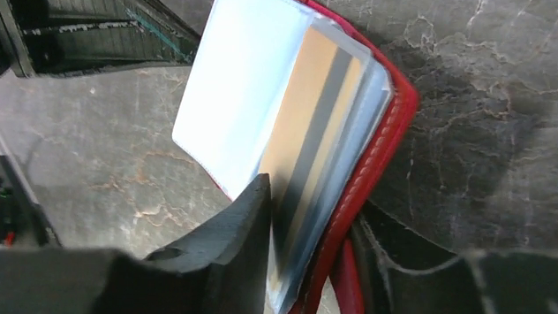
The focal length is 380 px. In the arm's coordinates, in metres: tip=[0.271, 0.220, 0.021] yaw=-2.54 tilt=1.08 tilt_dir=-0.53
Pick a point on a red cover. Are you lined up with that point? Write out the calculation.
Red cover: pixel (332, 263)
Spot straight below the gripper: (325, 179)
Gap right in the picture ~ 0.031 m
Gap up in the picture ~ -0.022 m
Picture right, in the arm's axes = (cos(yaw), sin(yaw)) = (cos(-2.54), sin(-2.54)) = (-0.824, -0.566)
Picture up, in the arm's axes = (-sin(yaw), cos(yaw)) = (0.566, -0.824)
Move = gap right * picture right + gap up * picture up = 0.031 * (-0.824, -0.566) + (-0.022) * (0.566, -0.824) = (-0.038, 0.001) m
Goal = tip + move = (0.271, 0.220) + (-0.038, 0.001) = (0.233, 0.221) m
Distance to move = sqrt((-0.038)**2 + 0.001**2) = 0.038 m
Lined up (within 0.02 m)? 0.038 >= 0.02, so no
